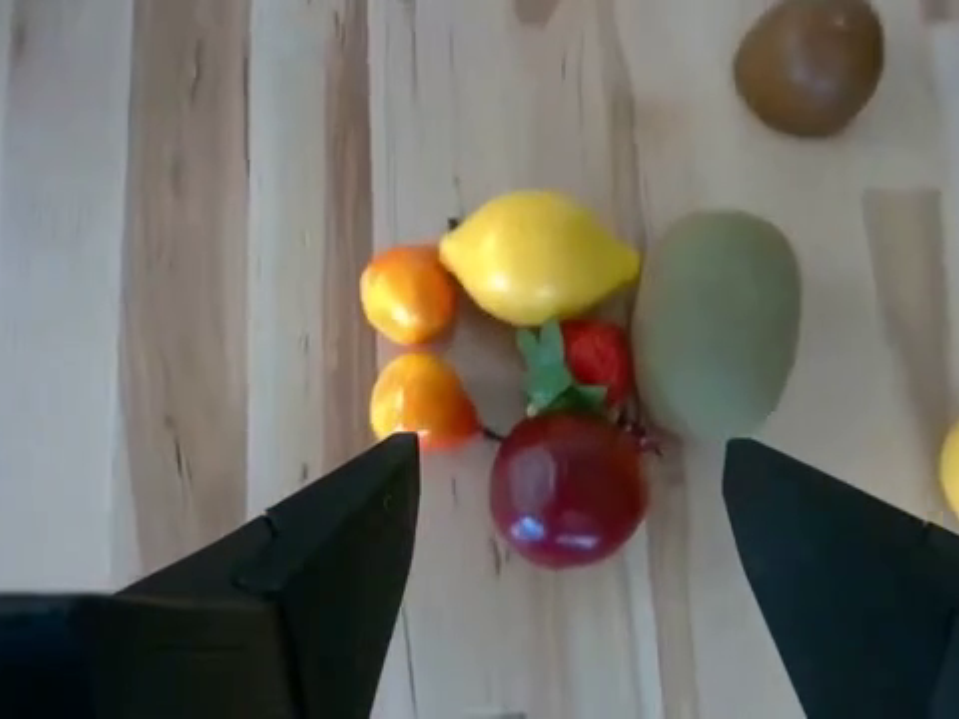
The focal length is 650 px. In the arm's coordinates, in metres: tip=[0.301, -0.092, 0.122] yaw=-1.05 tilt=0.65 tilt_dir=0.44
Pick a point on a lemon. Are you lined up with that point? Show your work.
Lemon: at (540, 254)
Where the gripper would land, going straight down: (537, 510)
Gap right in the picture: about 0.001 m
Gap up in the picture: about 0.074 m
Picture right, in the arm's axes = (cos(yaw), sin(yaw)) = (cos(-1.05), sin(-1.05)) = (0.498, -0.867)
Picture up, in the arm's axes = (-sin(yaw), cos(yaw)) = (0.867, 0.498)
Move = gap right * picture right + gap up * picture up = 0.001 * (0.498, -0.867) + 0.074 * (0.867, 0.498) = (0.065, 0.036) m
Goal = tip + move = (0.301, -0.092) + (0.065, 0.036) = (0.366, -0.056) m
Distance to move = sqrt(0.065^2 + 0.036^2) = 0.074 m
Lined up (within 0.02 m)? 0.074 >= 0.02, so no
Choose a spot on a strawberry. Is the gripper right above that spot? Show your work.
Strawberry: at (598, 360)
Where the gripper would land, going straight down: (537, 510)
Gap right in the picture: about 0.020 m
Gap up in the picture: about 0.044 m
Picture right, in the arm's axes = (cos(yaw), sin(yaw)) = (cos(-1.05), sin(-1.05)) = (0.498, -0.867)
Picture up, in the arm's axes = (-sin(yaw), cos(yaw)) = (0.867, 0.498)
Move = gap right * picture right + gap up * picture up = 0.020 * (0.498, -0.867) + 0.044 * (0.867, 0.498) = (0.048, 0.005) m
Goal = tip + move = (0.301, -0.092) + (0.048, 0.005) = (0.349, -0.087) m
Distance to move = sqrt(0.048^2 + 0.005^2) = 0.048 m
Lined up (within 0.02 m)? 0.048 >= 0.02, so no
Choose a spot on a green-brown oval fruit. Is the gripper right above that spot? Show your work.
Green-brown oval fruit: at (716, 326)
Where the gripper would land, going straight down: (537, 510)
Gap right in the picture: about 0.050 m
Gap up in the picture: about 0.050 m
Picture right, in the arm's axes = (cos(yaw), sin(yaw)) = (cos(-1.05), sin(-1.05)) = (0.498, -0.867)
Picture up, in the arm's axes = (-sin(yaw), cos(yaw)) = (0.867, 0.498)
Move = gap right * picture right + gap up * picture up = 0.050 * (0.498, -0.867) + 0.050 * (0.867, 0.498) = (0.068, -0.018) m
Goal = tip + move = (0.301, -0.092) + (0.068, -0.018) = (0.369, -0.110) m
Distance to move = sqrt(0.068^2 + (-0.018)^2) = 0.070 m
Lined up (within 0.02 m)? 0.070 >= 0.02, so no
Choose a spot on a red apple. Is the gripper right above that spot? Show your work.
Red apple: at (566, 490)
Where the gripper would land, going straight down: (537, 510)
Gap right in the picture: about 0.007 m
Gap up in the picture: about 0.005 m
Picture right, in the arm's axes = (cos(yaw), sin(yaw)) = (cos(-1.05), sin(-1.05)) = (0.498, -0.867)
Picture up, in the arm's axes = (-sin(yaw), cos(yaw)) = (0.867, 0.498)
Move = gap right * picture right + gap up * picture up = 0.007 * (0.498, -0.867) + 0.005 * (0.867, 0.498) = (0.008, -0.004) m
Goal = tip + move = (0.301, -0.092) + (0.008, -0.004) = (0.309, -0.096) m
Distance to move = sqrt(0.008^2 + (-0.004)^2) = 0.009 m
Lined up (within 0.02 m)? 0.009 < 0.02, so yes
